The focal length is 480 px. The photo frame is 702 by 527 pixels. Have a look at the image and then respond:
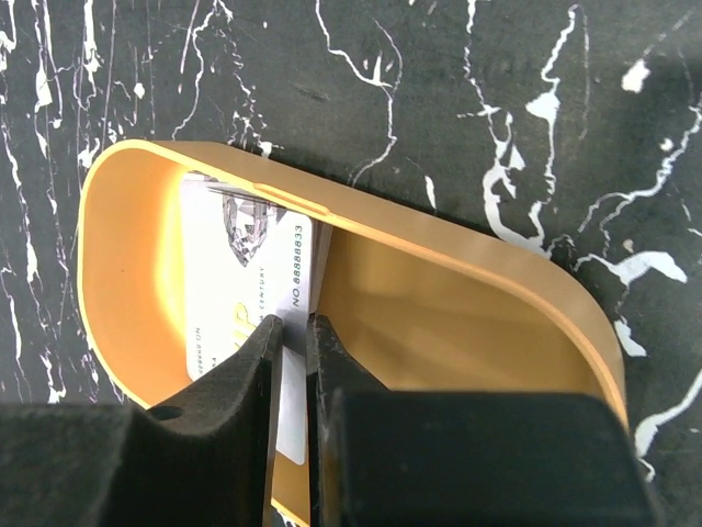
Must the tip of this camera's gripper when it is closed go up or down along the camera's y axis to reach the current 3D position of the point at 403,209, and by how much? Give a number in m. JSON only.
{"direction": "up", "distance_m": 0.036}

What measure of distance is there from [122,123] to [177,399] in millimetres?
184

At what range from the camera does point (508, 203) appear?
14.2cm

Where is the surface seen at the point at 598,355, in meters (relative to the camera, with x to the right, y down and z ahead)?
(0.052, 0.019, 0.104)

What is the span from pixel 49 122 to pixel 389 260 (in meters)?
0.210

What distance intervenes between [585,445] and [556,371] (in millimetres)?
120

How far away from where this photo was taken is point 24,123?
258mm

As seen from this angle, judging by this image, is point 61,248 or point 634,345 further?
point 61,248

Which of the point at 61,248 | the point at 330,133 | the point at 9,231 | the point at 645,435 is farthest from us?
the point at 9,231

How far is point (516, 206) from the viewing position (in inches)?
5.57

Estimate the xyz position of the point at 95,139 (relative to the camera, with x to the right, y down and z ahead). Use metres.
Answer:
(-0.128, -0.062, 0.230)

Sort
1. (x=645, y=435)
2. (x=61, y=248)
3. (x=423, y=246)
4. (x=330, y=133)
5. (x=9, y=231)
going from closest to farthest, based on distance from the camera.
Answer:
(x=423, y=246)
(x=645, y=435)
(x=330, y=133)
(x=61, y=248)
(x=9, y=231)

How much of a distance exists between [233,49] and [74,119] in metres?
0.113

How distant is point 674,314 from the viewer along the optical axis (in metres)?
0.128

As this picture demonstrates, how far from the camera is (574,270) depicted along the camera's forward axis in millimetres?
138

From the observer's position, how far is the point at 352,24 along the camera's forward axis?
0.153m

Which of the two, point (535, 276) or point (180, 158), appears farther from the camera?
point (180, 158)

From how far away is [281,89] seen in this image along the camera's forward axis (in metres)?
0.171

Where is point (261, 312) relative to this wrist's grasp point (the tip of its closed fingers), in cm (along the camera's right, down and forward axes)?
(-1.2, -0.3, 0.8)

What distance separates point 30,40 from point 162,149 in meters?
0.165

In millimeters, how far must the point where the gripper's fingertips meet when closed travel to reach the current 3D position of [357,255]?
34

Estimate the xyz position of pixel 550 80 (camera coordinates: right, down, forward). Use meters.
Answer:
(0.053, -0.049, 0.131)

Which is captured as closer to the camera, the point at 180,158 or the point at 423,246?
the point at 423,246

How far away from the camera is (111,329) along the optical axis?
0.646ft

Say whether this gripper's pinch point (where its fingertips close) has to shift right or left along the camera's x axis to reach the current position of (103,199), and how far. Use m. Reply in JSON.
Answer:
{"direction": "left", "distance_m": 0.076}

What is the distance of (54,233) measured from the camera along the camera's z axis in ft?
0.875

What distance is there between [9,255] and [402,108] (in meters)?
0.288
